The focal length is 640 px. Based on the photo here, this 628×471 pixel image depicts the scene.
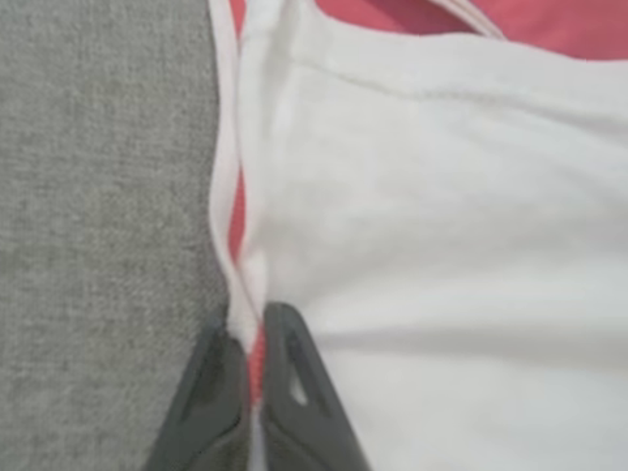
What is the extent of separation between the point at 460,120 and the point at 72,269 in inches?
3.09

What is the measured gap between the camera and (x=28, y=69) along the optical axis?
0.348 ft

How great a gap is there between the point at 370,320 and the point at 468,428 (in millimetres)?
22

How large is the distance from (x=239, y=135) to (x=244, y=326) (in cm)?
3.5

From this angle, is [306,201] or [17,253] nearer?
[17,253]

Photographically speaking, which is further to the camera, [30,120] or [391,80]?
[391,80]

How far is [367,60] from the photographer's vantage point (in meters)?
0.13

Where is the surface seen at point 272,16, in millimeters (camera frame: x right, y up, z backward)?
(-8, 43, -127)

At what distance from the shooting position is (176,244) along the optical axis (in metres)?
0.10

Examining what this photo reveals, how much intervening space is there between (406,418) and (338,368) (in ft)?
0.04

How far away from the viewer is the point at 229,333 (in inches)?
3.62

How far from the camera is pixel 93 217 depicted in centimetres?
9.5

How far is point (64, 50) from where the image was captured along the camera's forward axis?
0.11 metres

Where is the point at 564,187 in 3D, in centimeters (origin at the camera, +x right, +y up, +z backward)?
(4.6, 0.9, -12.4)

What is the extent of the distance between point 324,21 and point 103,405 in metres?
0.09

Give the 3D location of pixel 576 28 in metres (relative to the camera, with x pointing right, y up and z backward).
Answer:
(0.061, 0.048, -0.157)

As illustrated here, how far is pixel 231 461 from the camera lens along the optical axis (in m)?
0.07

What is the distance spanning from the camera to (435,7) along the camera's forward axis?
0.483ft

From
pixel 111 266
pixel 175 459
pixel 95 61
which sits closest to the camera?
pixel 175 459

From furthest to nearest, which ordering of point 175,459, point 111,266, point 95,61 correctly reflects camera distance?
point 95,61 > point 111,266 > point 175,459

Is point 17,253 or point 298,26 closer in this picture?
point 17,253

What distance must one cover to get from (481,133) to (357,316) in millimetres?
48

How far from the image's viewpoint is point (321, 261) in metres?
0.10
